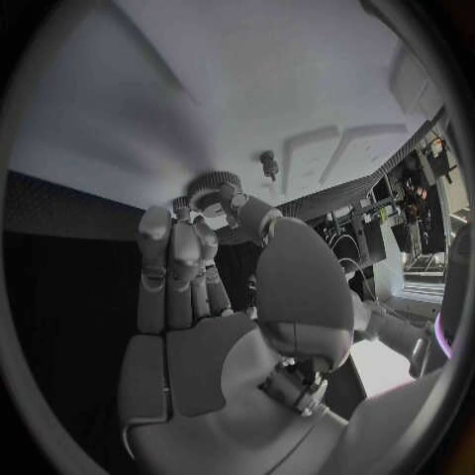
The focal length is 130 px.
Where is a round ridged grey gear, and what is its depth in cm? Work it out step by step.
Location: (203, 192)
Edge pixels: (188, 201), (235, 174)
Size in the image = √((235 − 188)² + (201 − 174)²) = 54 px
True size ≈ 5.1 cm
Depth = focal length × true size / size in the image = 130 × 5.1 / 54 = 12.3 cm
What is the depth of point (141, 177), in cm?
9.1
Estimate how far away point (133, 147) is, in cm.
6.4
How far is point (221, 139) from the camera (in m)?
0.084
